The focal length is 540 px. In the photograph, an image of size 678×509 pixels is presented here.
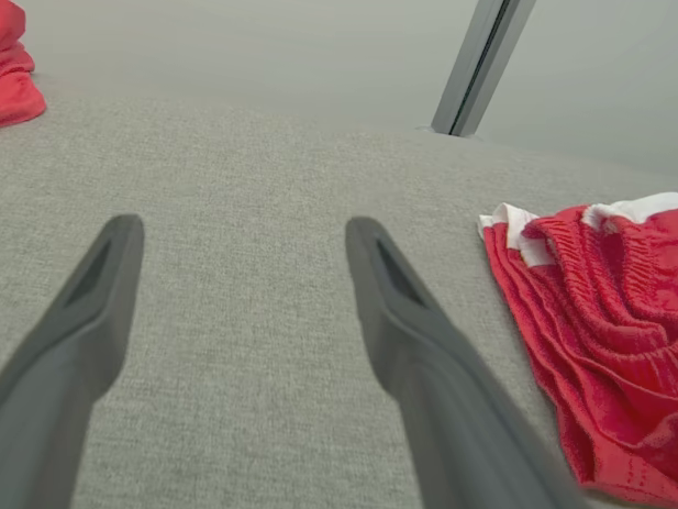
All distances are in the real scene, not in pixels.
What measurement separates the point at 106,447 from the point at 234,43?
0.593 meters

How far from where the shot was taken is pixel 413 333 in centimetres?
8.0

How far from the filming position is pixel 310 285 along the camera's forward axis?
0.252 m

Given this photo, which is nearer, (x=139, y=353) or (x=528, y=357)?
(x=139, y=353)

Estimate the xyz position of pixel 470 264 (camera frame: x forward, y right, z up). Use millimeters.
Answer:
(293, 67, -4)

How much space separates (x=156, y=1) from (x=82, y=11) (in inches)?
3.88

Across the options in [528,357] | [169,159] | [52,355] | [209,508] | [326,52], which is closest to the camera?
[52,355]

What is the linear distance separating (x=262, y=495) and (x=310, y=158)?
0.220 meters

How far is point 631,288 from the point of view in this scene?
262 millimetres

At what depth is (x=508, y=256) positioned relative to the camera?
0.291 metres

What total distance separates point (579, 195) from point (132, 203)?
0.303 meters

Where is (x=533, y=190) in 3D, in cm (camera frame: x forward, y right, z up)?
(38.6, 13.2, 4.5)

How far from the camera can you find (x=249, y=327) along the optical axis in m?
0.225

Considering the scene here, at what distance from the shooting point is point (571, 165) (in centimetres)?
44.5

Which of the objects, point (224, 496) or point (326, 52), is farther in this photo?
point (326, 52)

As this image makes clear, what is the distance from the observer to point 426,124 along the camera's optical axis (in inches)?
29.43

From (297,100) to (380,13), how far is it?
15.4 centimetres

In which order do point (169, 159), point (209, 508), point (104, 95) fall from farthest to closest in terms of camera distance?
point (104, 95) > point (169, 159) > point (209, 508)

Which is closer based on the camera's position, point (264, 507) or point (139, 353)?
point (264, 507)

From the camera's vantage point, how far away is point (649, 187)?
0.441 meters

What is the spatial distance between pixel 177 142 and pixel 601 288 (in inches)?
9.75

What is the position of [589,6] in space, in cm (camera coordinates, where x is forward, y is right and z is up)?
(66.8, 30.6, 30.4)

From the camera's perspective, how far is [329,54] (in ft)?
2.230
